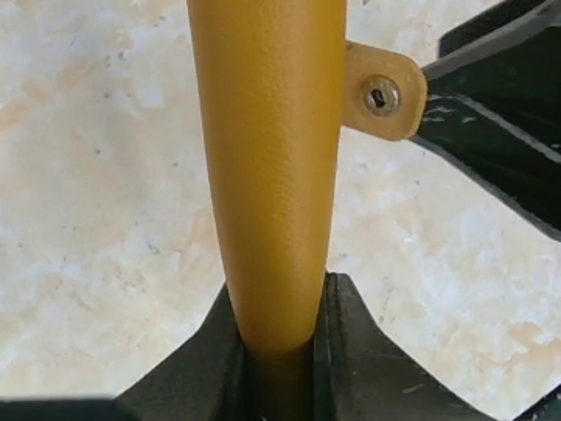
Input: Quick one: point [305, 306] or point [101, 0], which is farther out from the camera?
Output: It's point [101, 0].
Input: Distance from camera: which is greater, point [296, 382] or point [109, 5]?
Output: I'd go with point [109, 5].
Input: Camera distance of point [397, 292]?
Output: I'd say 367 mm.
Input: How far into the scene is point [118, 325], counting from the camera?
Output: Somewhere near 294 mm.
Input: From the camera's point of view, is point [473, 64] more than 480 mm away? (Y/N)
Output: N
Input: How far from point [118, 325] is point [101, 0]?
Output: I'd say 145 mm.
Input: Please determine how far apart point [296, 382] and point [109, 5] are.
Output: Just about 242 mm.
